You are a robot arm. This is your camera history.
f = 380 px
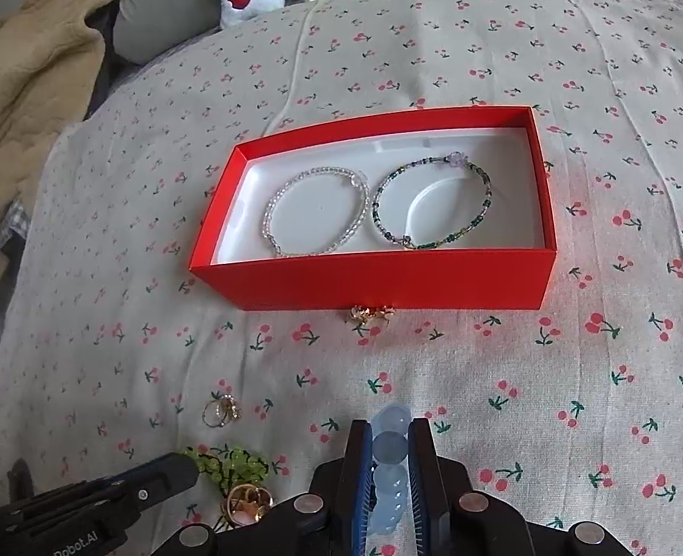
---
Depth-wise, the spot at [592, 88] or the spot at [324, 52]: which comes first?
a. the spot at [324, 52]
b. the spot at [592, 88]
b.
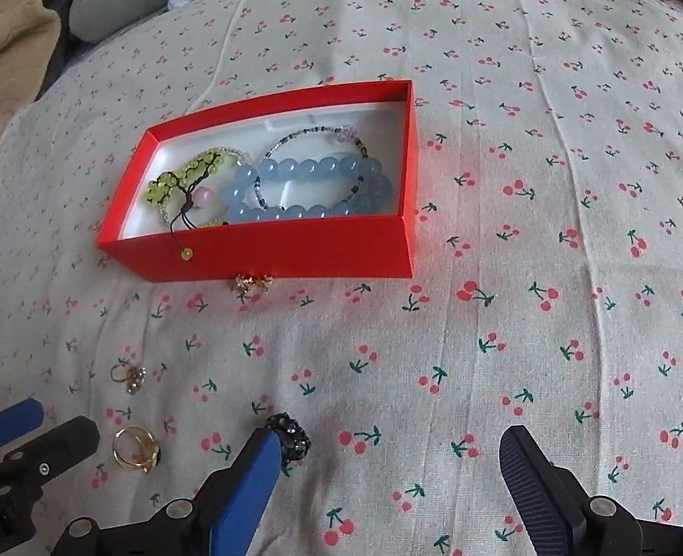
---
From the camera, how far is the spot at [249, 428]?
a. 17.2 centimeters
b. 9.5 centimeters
a.
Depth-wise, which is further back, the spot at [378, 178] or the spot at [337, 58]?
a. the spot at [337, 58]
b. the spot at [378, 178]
a.
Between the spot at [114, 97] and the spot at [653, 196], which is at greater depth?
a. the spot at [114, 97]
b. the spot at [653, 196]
a.
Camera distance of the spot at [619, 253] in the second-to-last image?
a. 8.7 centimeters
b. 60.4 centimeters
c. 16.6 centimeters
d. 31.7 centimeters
c.
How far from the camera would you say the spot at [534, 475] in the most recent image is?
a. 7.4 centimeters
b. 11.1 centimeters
a.
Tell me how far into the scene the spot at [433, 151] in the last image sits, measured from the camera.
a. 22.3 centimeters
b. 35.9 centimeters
a.
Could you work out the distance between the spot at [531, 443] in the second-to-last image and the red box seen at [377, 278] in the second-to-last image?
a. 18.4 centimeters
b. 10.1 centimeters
b.
